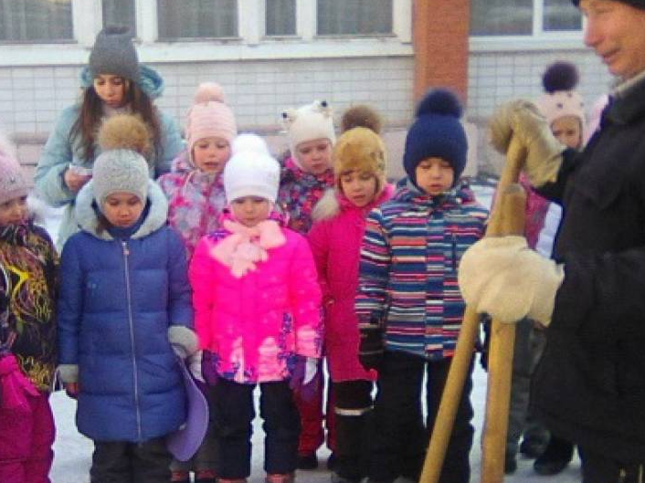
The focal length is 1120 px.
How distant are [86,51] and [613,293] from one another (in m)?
10.4

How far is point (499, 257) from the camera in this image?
242cm

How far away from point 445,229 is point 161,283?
1075mm

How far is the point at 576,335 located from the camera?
249 centimetres

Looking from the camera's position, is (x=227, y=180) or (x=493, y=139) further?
(x=227, y=180)

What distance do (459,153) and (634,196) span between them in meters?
1.84

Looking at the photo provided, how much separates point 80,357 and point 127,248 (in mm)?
437

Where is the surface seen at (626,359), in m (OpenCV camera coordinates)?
(0.65, 0.25, 2.45)

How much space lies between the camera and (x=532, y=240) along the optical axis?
484 cm

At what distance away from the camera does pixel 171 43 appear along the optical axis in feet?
40.7

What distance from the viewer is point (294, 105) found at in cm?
1266

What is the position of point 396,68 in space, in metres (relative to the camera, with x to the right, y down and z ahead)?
(0.84, -1.98, 13.12)

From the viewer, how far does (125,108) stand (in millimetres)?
4749

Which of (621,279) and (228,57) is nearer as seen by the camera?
(621,279)

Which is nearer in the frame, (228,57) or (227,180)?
(227,180)

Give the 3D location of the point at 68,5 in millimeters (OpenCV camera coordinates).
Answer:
(-2742, -2561, 12091)

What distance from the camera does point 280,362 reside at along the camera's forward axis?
424cm

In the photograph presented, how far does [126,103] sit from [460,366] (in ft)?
7.82

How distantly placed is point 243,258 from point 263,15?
878cm

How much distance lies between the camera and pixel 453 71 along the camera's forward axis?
42.2 feet

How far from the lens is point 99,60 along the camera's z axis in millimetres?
4668

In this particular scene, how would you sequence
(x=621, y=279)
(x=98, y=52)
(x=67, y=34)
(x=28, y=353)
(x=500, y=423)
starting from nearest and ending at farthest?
(x=621, y=279)
(x=500, y=423)
(x=28, y=353)
(x=98, y=52)
(x=67, y=34)

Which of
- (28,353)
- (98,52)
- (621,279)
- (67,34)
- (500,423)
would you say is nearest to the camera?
(621,279)
